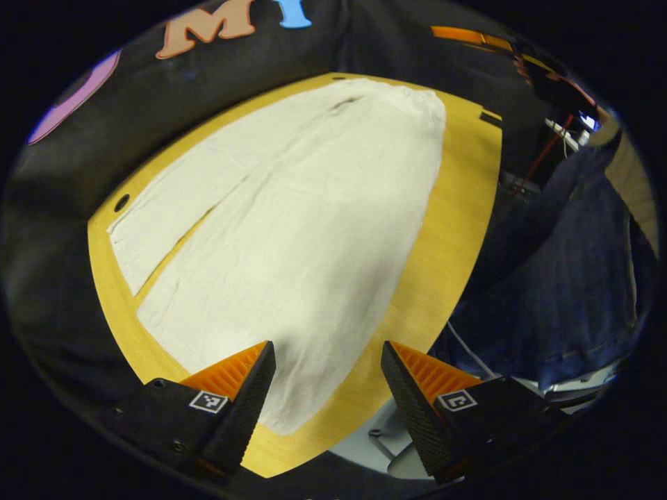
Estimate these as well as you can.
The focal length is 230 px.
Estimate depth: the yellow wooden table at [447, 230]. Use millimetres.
The distance from the camera to the yellow wooden table at [447, 230] is 204 millimetres.
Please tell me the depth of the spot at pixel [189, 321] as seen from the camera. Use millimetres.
In this image, the depth of the spot at pixel [189, 321] is roughly 175 millimetres.
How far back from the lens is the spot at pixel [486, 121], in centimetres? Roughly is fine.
From where the picture was taken, the spot at pixel [486, 121] is about 37 centimetres away.
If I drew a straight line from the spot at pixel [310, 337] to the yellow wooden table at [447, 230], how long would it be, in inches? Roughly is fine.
From the spot at pixel [310, 337] to the yellow wooden table at [447, 230] it is 7 inches.
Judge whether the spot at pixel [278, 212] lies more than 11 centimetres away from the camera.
Yes
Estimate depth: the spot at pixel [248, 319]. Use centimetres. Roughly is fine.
The depth of the spot at pixel [248, 319] is 18 centimetres.
